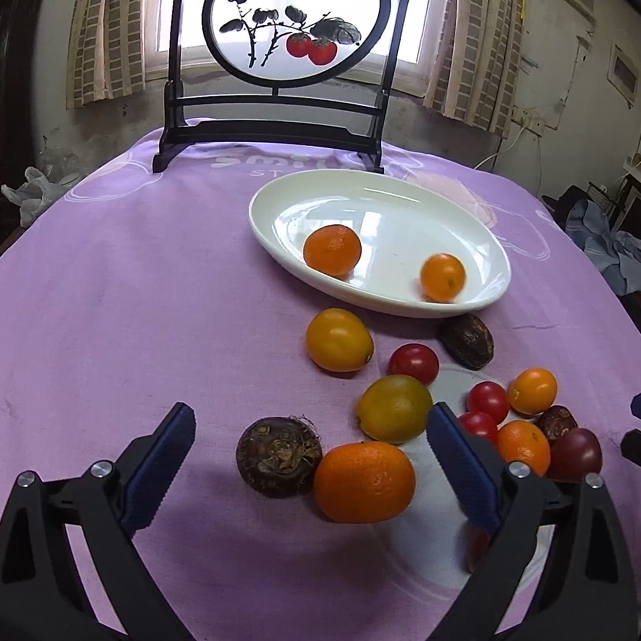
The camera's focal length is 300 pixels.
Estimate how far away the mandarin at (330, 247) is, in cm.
22.1
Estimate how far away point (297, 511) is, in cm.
12.9
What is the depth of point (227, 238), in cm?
26.4
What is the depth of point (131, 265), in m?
0.225
